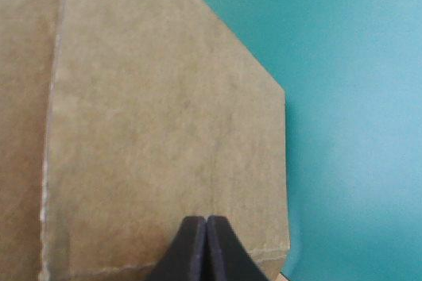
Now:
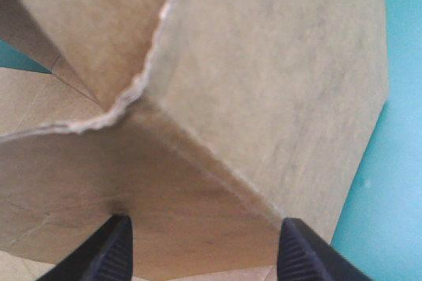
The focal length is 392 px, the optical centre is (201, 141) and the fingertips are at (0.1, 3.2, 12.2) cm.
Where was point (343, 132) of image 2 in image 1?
[255, 152]
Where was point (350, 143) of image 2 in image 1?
[266, 155]
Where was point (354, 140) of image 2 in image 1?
[269, 150]
